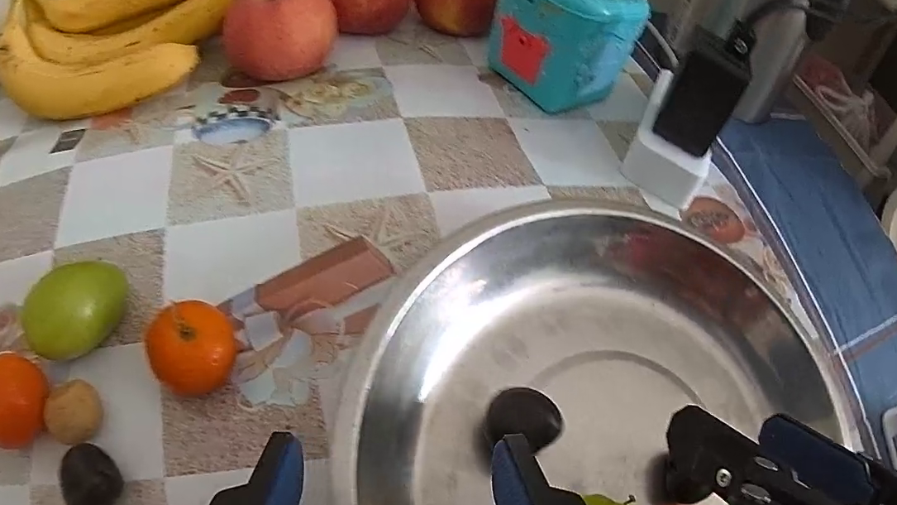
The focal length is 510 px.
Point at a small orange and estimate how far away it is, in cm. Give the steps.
Pixel: (188, 342)
Edge pixels: (179, 302), (204, 393)
Size in pixels = sqrt((204 - 179)^2 + (393 - 302)^2) = 94 px
Physical size ≈ 3.5 cm
Depth = focal length * physical size / size in pixels = 510 * 3.5 / 94 = 19.0 cm
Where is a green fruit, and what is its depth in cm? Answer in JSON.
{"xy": [73, 308], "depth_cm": 17.8}
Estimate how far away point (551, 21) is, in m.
0.248
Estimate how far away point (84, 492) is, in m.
0.153
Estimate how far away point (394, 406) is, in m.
0.181
